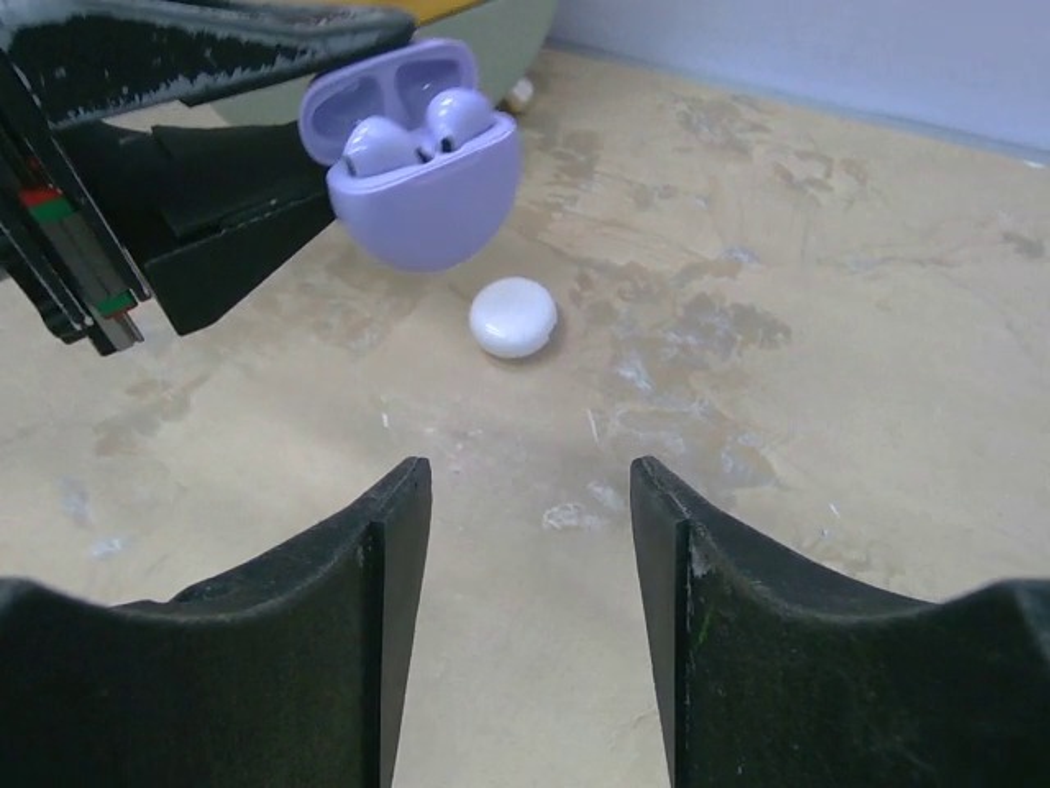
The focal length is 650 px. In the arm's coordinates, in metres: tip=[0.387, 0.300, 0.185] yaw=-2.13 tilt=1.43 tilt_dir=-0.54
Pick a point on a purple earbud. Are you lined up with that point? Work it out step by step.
Purple earbud: at (456, 114)
Spot straight below the gripper: (577, 626)
Gap right in the image: about -0.012 m
Gap up in the image: about 0.072 m
Image right, in the arm's axes = (cos(yaw), sin(yaw)) = (cos(-2.13), sin(-2.13)) = (-0.531, -0.848)
Image up, in the arm's axes = (-sin(yaw), cos(yaw)) = (0.848, -0.531)
Move = gap right * image right + gap up * image up = -0.012 * (-0.531, -0.848) + 0.072 * (0.848, -0.531) = (0.067, -0.028) m
Target = tip + move = (0.387, 0.300) + (0.067, -0.028) = (0.454, 0.272) m
Length of the move = sqrt(0.067^2 + (-0.028)^2) = 0.073 m
Lined up (within 0.02 m)? 0.073 >= 0.02, so no
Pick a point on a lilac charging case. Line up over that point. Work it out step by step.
Lilac charging case: at (424, 217)
Spot straight below the gripper: (577, 626)
Gap right in the image: about -0.022 m
Gap up in the image: about 0.054 m
Image right, in the arm's axes = (cos(yaw), sin(yaw)) = (cos(-2.13), sin(-2.13)) = (-0.531, -0.848)
Image up, in the arm's axes = (-sin(yaw), cos(yaw)) = (0.848, -0.531)
Move = gap right * image right + gap up * image up = -0.022 * (-0.531, -0.848) + 0.054 * (0.848, -0.531) = (0.057, -0.010) m
Target = tip + move = (0.387, 0.300) + (0.057, -0.010) = (0.444, 0.290) m
Length of the move = sqrt(0.057^2 + (-0.010)^2) = 0.058 m
Lined up before moving (within 0.02 m)? 0.058 >= 0.02, so no
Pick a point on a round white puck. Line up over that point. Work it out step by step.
Round white puck: at (512, 312)
Spot straight below the gripper: (577, 626)
Gap right in the image: about -0.029 m
Gap up in the image: about 0.163 m
Image right, in the arm's axes = (cos(yaw), sin(yaw)) = (cos(-2.13), sin(-2.13)) = (-0.531, -0.848)
Image up, in the arm's axes = (-sin(yaw), cos(yaw)) = (0.848, -0.531)
Move = gap right * image right + gap up * image up = -0.029 * (-0.531, -0.848) + 0.163 * (0.848, -0.531) = (0.154, -0.062) m
Target = tip + move = (0.387, 0.300) + (0.154, -0.062) = (0.541, 0.238) m
Length of the move = sqrt(0.154^2 + (-0.062)^2) = 0.166 m
Lined up before moving (within 0.02 m)? 0.166 >= 0.02, so no
